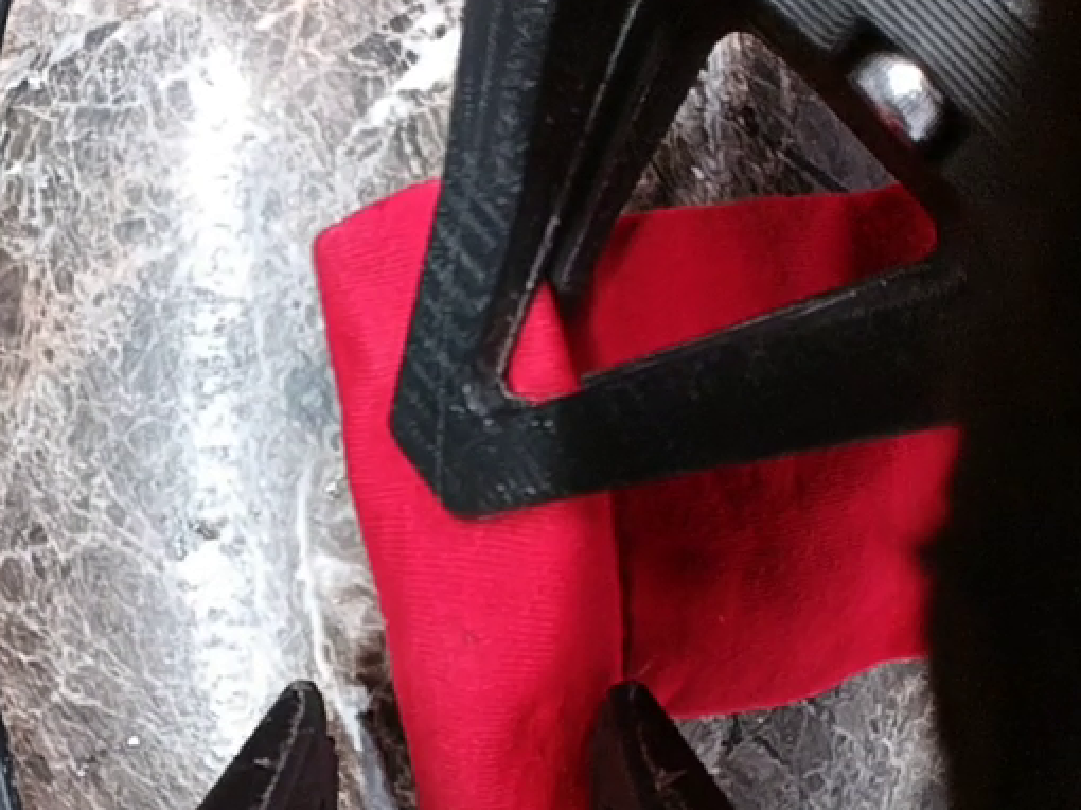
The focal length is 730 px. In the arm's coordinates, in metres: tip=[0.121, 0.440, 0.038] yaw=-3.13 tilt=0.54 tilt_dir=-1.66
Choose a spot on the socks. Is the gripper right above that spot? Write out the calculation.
Socks: pixel (501, 569)
Spot straight below the gripper: (467, 704)
Offset right in the picture ≈ 0.003 m
Offset up in the picture ≈ 0.016 m
Picture right, in the arm's axes = (cos(yaw), sin(yaw)) = (cos(-3.13), sin(-3.13)) = (-1.000, -0.012)
Picture up, in the arm's axes = (-sin(yaw), cos(yaw)) = (0.012, -1.000)
Move = offset right × picture right + offset up × picture up = 0.003 × (-1.000, -0.012) + 0.016 × (0.012, -1.000) = (-0.003, -0.016) m
Goal = tip + move = (0.121, 0.440) + (-0.003, -0.016) = (0.118, 0.424) m
Length of the move = √((-0.003)² + (-0.016)²) = 0.016 m
Lined up (within 0.02 m)? 0.016 < 0.02, so yes
